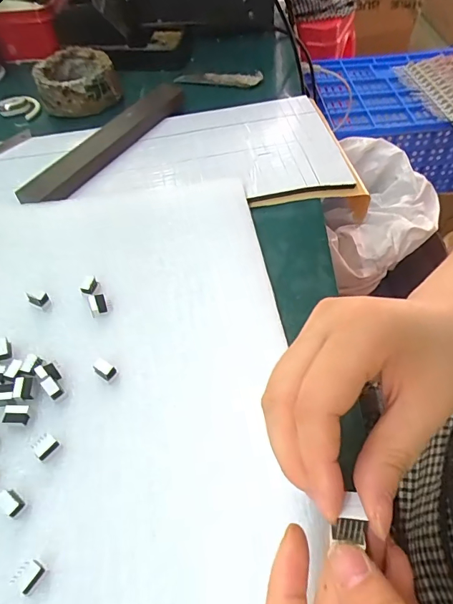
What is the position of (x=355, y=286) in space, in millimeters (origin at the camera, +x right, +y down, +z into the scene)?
(223, -27, 728)

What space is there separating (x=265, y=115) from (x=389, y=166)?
1.830 feet

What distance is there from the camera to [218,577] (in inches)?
7.64

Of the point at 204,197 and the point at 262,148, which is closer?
the point at 204,197

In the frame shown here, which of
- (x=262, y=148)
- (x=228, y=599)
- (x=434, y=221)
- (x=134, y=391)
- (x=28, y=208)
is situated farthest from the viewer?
(x=434, y=221)

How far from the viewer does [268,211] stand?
35.4 cm

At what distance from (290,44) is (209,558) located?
0.604 meters

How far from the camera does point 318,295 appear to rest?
305 millimetres

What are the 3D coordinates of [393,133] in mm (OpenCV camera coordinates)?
(391, -395, 985)

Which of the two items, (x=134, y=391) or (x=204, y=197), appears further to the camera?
(x=204, y=197)

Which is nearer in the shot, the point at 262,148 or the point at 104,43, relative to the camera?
the point at 262,148

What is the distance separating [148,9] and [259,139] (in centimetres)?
27.1

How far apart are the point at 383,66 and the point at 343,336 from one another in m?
1.244

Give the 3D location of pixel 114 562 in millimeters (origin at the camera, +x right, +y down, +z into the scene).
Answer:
(-52, 120, 195)

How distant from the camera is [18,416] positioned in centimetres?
23.1

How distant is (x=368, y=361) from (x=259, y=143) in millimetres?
302

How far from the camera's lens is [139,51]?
19.88 inches

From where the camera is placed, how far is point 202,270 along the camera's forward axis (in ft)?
0.994

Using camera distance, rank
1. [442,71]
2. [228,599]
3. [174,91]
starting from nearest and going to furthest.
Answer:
[228,599], [174,91], [442,71]

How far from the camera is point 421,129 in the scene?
98.1cm

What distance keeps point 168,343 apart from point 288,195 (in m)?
0.176

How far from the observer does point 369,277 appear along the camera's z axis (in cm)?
71.8

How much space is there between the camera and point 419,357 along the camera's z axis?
16.1 cm
